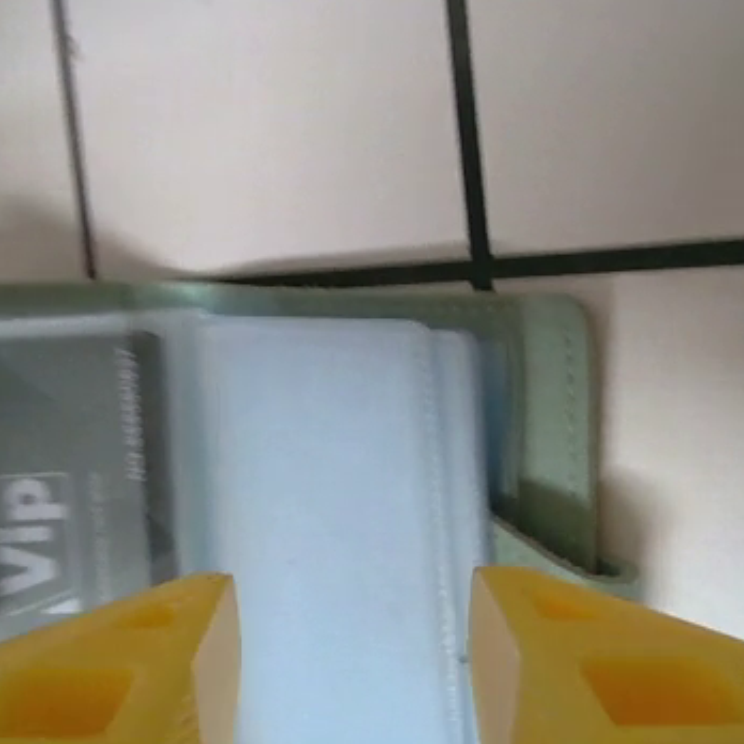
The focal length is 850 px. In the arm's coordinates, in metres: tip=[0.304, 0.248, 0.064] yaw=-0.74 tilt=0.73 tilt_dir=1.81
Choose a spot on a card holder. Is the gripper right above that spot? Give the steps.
Card holder: pixel (563, 403)
Where the gripper would land: (544, 493)
Offset right in the picture ≈ 0.003 m
Offset up in the picture ≈ 0.015 m
Picture right, in the arm's axes = (cos(yaw), sin(yaw)) = (cos(-0.74), sin(-0.74)) = (0.738, -0.674)
Picture up, in the arm's axes = (-sin(yaw), cos(yaw)) = (0.674, 0.738)
Move = offset right × picture right + offset up × picture up = 0.003 × (0.738, -0.674) + 0.015 × (0.674, 0.738) = (0.012, 0.009) m
New position = tip + move = (0.304, 0.248) + (0.012, 0.009) = (0.316, 0.257) m
Distance to move = √(0.012² + 0.009²) = 0.015 m
Lined up (within 0.02 m)? 0.015 < 0.02, so yes
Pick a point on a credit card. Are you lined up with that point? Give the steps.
Credit card: pixel (37, 505)
Where the gripper would land: (544, 493)
Offset right in the picture ≈ -0.099 m
Offset up in the picture ≈ -0.013 m
Picture right, in the arm's axes = (cos(yaw), sin(yaw)) = (cos(-0.74), sin(-0.74)) = (0.738, -0.674)
Picture up, in the arm's axes = (-sin(yaw), cos(yaw)) = (0.674, 0.738)
Move = offset right × picture right + offset up × picture up = -0.099 × (0.738, -0.674) + (-0.013) × (0.674, 0.738) = (-0.082, 0.057) m
New position = tip + move = (0.304, 0.248) + (-0.082, 0.057) = (0.222, 0.305) m
Distance to move = √((-0.082)² + 0.057²) = 0.100 m
Lined up (within 0.02 m)? 0.100 ≥ 0.02, so no
